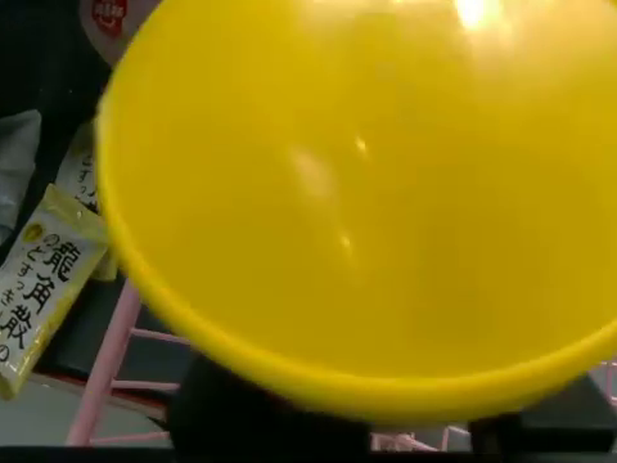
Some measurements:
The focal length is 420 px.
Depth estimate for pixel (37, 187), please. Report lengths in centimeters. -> 54.2 cm
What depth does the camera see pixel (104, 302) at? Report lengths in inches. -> 17.4 in
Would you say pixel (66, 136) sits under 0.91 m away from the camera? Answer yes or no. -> yes
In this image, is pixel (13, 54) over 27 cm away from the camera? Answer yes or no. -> yes
